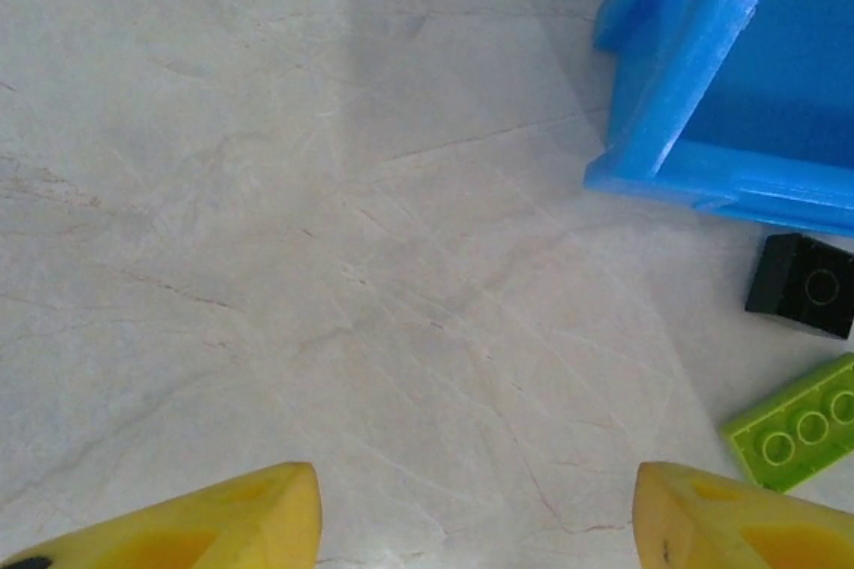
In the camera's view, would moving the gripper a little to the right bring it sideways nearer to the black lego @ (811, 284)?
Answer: yes
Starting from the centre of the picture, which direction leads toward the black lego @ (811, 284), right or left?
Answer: right
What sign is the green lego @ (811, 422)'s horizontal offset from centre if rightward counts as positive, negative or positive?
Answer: positive
